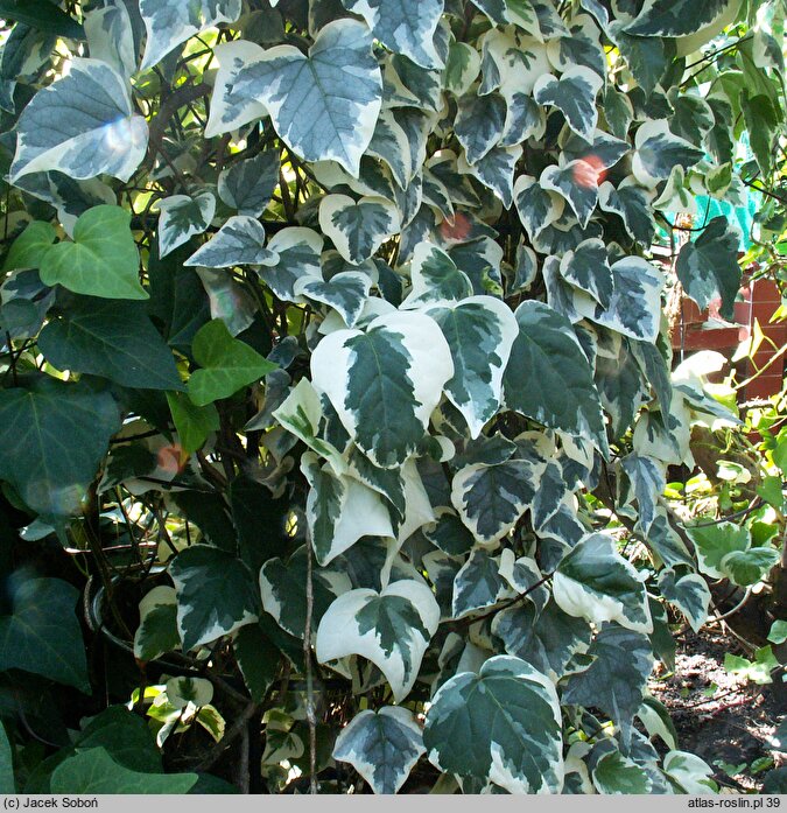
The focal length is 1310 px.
please estimate depth for the surface at (420, 338)
(in m)
about 1.110 m
distance from camera to the ivy stem at (308, 670) (m)?
about 1.209 m
Compute the depth of the cream variegated leaf at (303, 92) in camera coordinates. (in m)
about 1.139 m
How far is the surface at (370, 547) from me, looking through this camera (m)?
about 1.267 m
Looking at this photo, what's the depth of the surface at (363, 373) (m)?
about 1.101 m
Camera distance of the surface at (540, 75) (m)?
about 1.278 m
Based on this photo, what's the distance between the cream variegated leaf at (303, 92) and the surface at (370, 547) (m)?
about 0.432 m
